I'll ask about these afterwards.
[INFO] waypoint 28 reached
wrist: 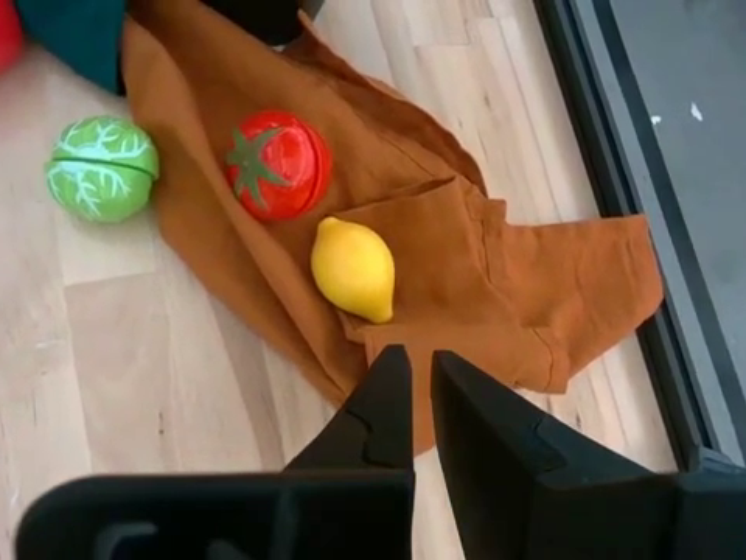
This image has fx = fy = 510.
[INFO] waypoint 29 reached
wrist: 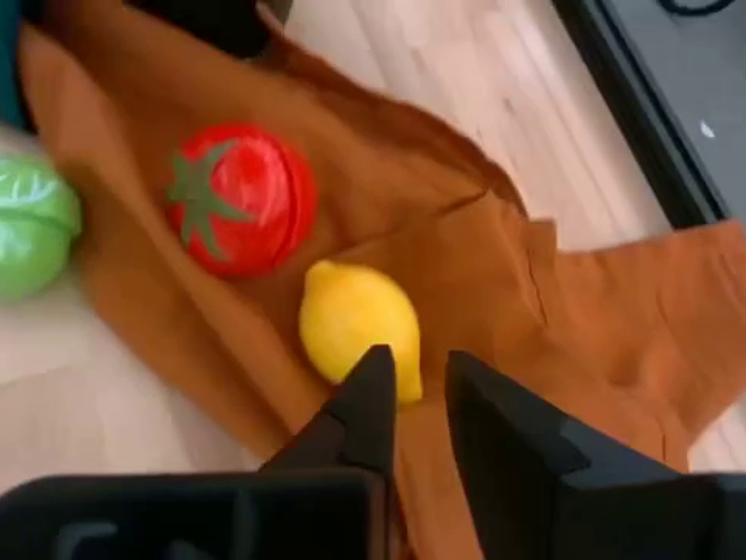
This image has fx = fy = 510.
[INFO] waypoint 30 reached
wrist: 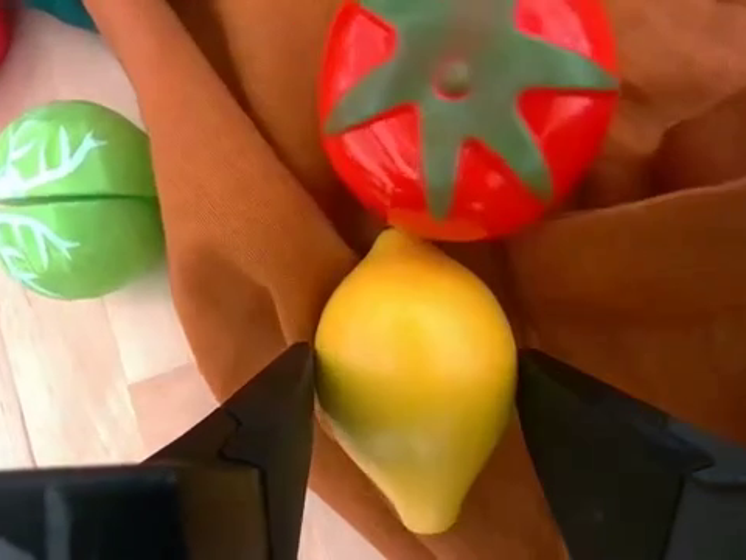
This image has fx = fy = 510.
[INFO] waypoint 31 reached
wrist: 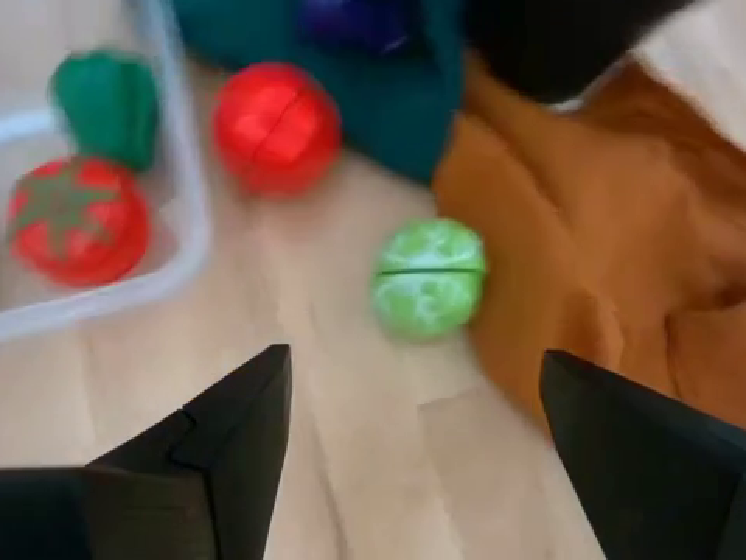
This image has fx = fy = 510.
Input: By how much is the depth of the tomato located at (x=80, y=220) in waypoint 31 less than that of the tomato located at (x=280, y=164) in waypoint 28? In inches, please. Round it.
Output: 2
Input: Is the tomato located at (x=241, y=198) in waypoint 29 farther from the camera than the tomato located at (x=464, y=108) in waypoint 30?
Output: Yep.
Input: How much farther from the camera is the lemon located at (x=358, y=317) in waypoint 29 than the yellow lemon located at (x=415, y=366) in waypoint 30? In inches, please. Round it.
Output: 4
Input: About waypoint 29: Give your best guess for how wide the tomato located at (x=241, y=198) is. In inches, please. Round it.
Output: 2
